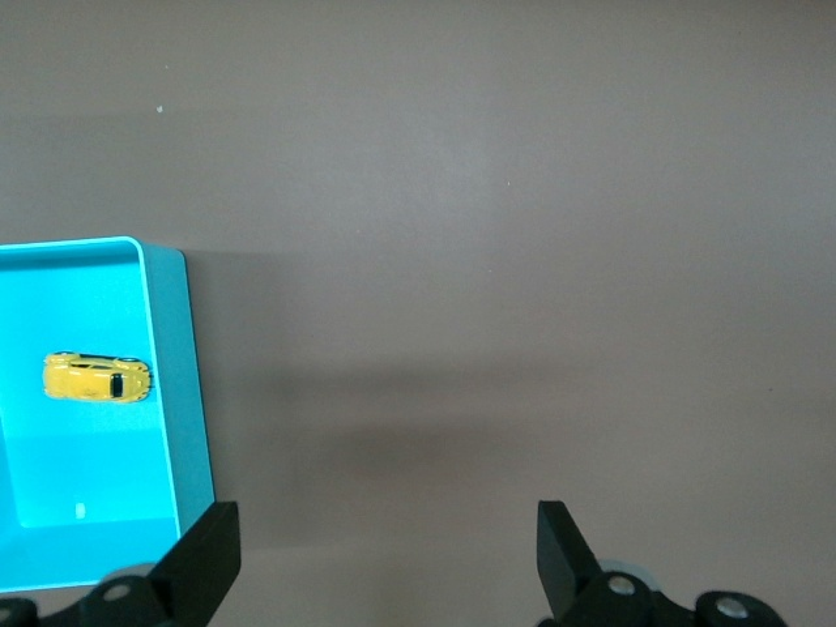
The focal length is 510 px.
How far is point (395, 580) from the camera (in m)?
0.593
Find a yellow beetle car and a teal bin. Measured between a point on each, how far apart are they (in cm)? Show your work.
Yellow beetle car: pixel (73, 375), depth ≈ 51.8 cm
Teal bin: pixel (106, 480), depth ≈ 56.8 cm
Offset across the image ≈ 12.4 cm
Depth offset = 56.8 − 51.8 = 5.0 cm
Distance = √(offset across the image² + depth offset²) = √(12.4² + 5.0²) = 13.4 cm
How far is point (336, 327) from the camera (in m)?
0.551
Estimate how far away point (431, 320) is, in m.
0.552
